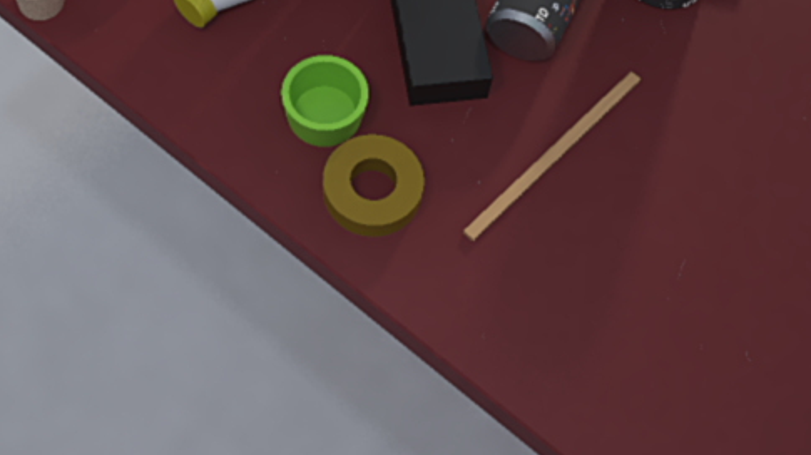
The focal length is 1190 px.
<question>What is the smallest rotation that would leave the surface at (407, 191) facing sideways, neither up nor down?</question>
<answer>90°</answer>
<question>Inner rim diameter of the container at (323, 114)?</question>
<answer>5.0 cm</answer>
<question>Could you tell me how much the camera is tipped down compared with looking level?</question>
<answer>66°</answer>
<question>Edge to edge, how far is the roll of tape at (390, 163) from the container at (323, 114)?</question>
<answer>0.6 cm</answer>
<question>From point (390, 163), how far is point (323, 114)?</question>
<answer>6.7 cm</answer>
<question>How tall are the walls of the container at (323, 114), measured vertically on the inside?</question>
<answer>2.9 cm</answer>
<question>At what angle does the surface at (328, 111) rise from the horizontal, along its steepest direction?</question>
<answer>0°</answer>
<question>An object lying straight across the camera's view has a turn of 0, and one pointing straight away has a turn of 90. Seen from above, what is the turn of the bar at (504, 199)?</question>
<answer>46°</answer>
